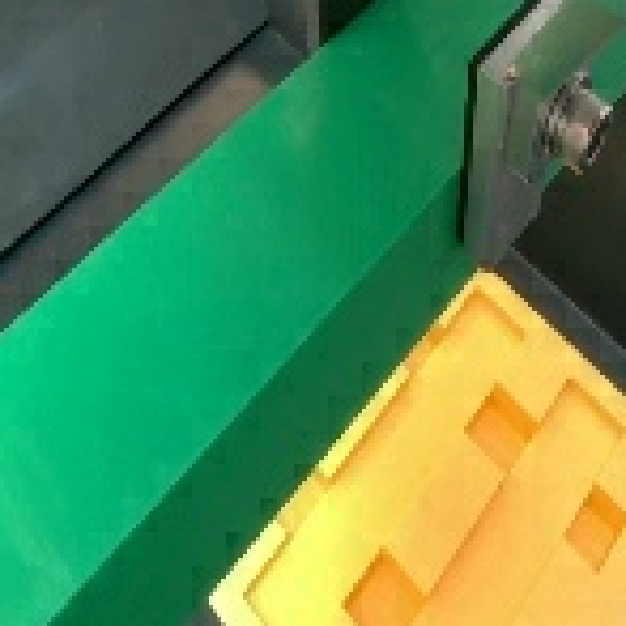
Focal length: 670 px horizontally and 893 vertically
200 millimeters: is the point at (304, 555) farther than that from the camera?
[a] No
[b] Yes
b

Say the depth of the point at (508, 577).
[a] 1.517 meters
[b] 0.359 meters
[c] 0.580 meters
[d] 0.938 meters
b

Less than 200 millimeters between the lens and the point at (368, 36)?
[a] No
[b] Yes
b

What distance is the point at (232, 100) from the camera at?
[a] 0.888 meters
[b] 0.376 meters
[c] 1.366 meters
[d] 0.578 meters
d

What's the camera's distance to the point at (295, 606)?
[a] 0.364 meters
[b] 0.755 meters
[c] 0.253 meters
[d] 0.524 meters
a

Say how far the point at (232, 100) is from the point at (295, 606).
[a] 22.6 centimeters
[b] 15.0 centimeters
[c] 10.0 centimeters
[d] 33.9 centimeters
d

